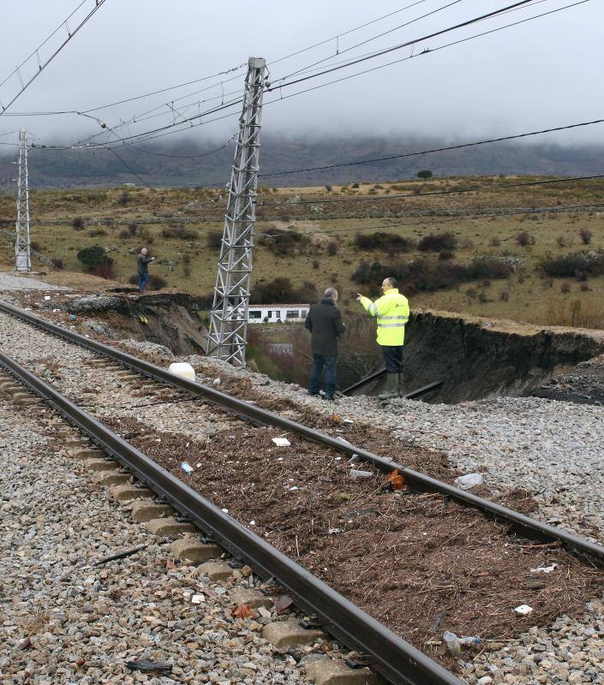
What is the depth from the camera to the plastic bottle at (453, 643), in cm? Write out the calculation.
Opposite edges: (446, 630), (456, 656)
Physical span parallel to the image plane ≈ 16.4 cm
Span in the image = √((456 - 446)² + (656 - 630)²) = 28 px
Focal length ≈ 800 px
Distance from the camera = focal length × physical span / span in the image = 800 × 16.4 / 28 = 468.6 cm
